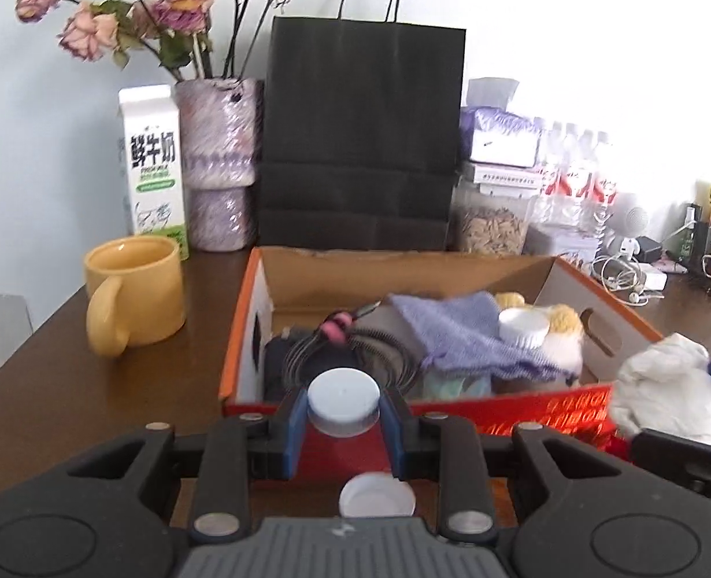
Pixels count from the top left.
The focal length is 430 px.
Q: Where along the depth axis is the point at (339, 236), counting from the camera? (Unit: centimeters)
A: 58.2 cm
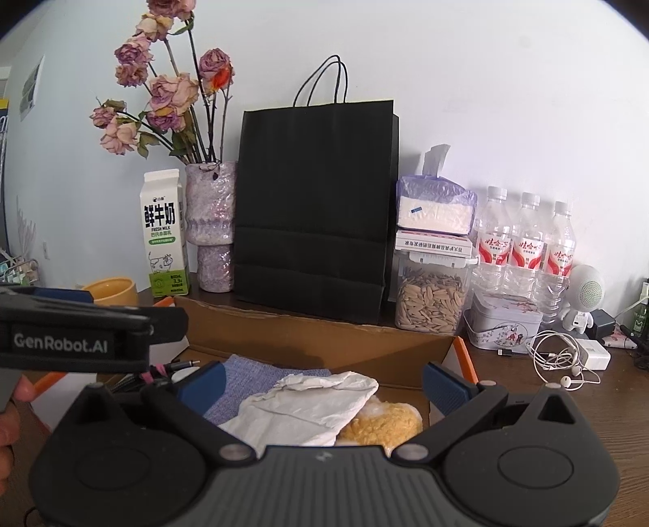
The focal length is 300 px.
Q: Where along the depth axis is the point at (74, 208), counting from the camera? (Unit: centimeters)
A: 82.1 cm
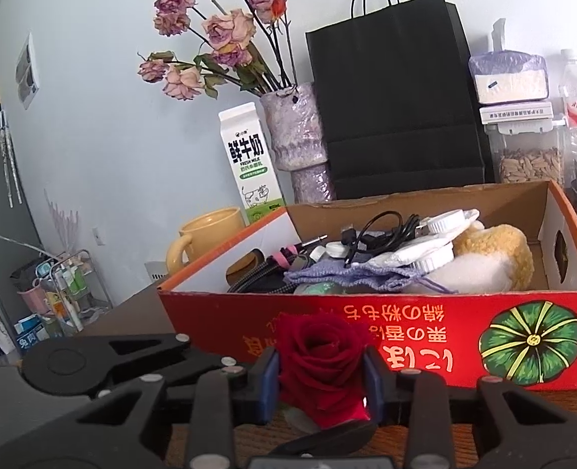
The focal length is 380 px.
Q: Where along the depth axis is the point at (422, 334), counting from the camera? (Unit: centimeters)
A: 19.4 cm
